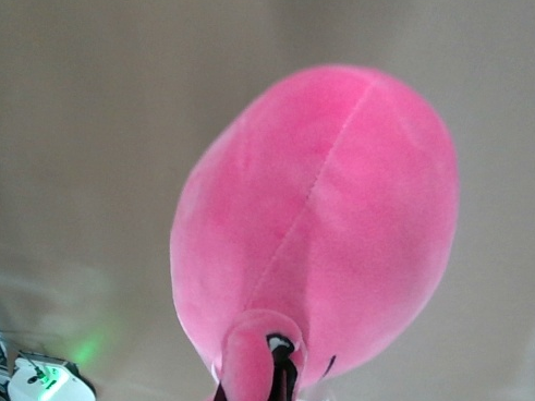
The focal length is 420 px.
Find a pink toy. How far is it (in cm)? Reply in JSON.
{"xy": [314, 226], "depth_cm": 16.7}
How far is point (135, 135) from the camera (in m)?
0.579
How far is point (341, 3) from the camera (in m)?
0.422
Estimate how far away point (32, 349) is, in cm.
102.0
